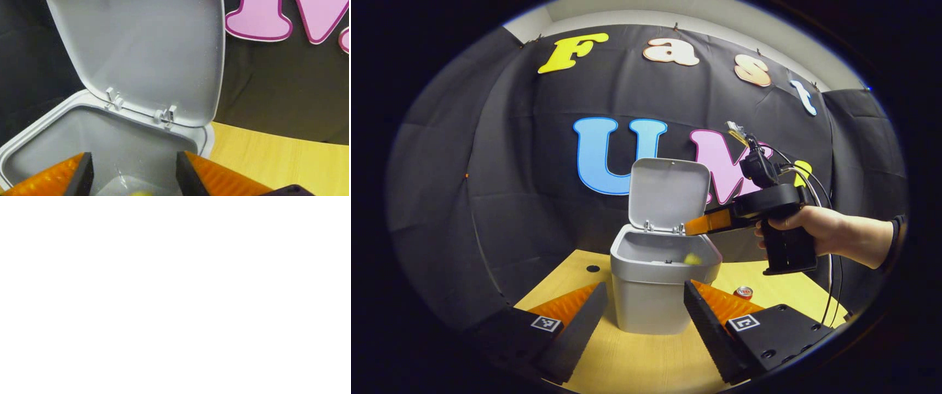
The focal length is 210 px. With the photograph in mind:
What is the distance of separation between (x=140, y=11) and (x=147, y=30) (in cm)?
2.1

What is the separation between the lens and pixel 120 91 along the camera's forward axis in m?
0.268

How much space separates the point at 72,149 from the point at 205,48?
30.0 centimetres

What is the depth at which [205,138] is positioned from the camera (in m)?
0.238

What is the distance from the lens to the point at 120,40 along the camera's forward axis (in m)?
0.196

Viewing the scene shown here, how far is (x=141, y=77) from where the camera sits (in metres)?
0.229

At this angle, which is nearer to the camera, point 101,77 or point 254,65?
point 101,77

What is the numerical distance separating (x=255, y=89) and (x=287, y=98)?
0.081m

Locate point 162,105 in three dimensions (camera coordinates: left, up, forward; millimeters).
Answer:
(14, -10, 254)

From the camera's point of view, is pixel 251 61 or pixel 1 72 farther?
pixel 1 72

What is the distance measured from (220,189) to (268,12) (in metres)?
0.314

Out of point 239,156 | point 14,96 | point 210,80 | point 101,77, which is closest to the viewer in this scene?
point 210,80

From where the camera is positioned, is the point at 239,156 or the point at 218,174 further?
the point at 239,156

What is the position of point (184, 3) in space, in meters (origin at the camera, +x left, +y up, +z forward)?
(-0.011, 0.079, 0.141)

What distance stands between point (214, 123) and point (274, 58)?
0.281m

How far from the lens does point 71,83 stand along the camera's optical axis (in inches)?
23.99

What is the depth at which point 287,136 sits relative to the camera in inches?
20.09

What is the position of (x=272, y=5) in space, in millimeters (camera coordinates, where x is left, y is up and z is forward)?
(-171, 158, 283)

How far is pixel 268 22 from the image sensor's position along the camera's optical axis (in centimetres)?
30.9

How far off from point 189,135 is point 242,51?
0.226m

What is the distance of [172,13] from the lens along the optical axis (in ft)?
0.499

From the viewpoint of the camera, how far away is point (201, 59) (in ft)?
0.587

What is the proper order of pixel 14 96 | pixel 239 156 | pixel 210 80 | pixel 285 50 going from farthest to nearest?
pixel 14 96, pixel 239 156, pixel 285 50, pixel 210 80
